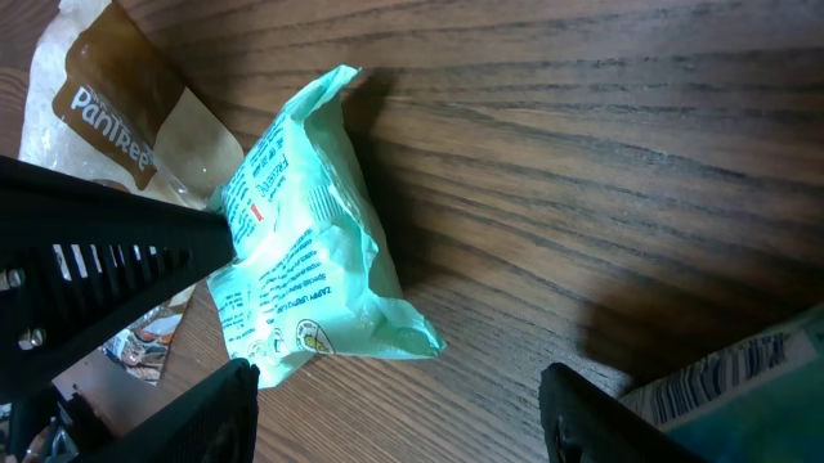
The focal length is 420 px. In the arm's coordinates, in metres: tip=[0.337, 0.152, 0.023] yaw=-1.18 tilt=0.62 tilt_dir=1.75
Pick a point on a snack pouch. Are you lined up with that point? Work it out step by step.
Snack pouch: at (307, 290)
Where the gripper would land if lowered vertically: (474, 322)
Error right in the image ≈ -0.039 m
Error up in the image ≈ 0.011 m
Image right, in the arm's axes = (cos(yaw), sin(yaw)) = (cos(-1.18), sin(-1.18)) = (0.381, -0.925)
Image up, in the arm's axes = (-sin(yaw), cos(yaw)) = (0.925, 0.381)
Move = error right × image right + error up × image up = -0.039 × (0.381, -0.925) + 0.011 × (0.925, 0.381) = (-0.005, 0.040) m
New position = tip + move = (0.337, 0.152) + (-0.005, 0.040) = (0.332, 0.192) m
Distance to move = √((-0.005)² + 0.040²) = 0.040 m
Lined up (within 0.02 m)? 0.040 ≥ 0.02, so no
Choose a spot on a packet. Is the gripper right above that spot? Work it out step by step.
Packet: at (121, 129)
Where the gripper would land if lowered vertically: (474, 322)
Error right in the image ≈ -0.189 m
Error up in the image ≈ 0.047 m
Image right, in the arm's axes = (cos(yaw), sin(yaw)) = (cos(-1.18), sin(-1.18)) = (0.381, -0.925)
Image up, in the arm's axes = (-sin(yaw), cos(yaw)) = (0.925, 0.381)
Move = error right × image right + error up × image up = -0.189 × (0.381, -0.925) + 0.047 × (0.925, 0.381) = (-0.029, 0.193) m
New position = tip + move = (0.337, 0.152) + (-0.029, 0.193) = (0.308, 0.345) m
Distance to move = √((-0.029)² + 0.193²) = 0.195 m
Lined up (within 0.02 m)? 0.195 ≥ 0.02, so no
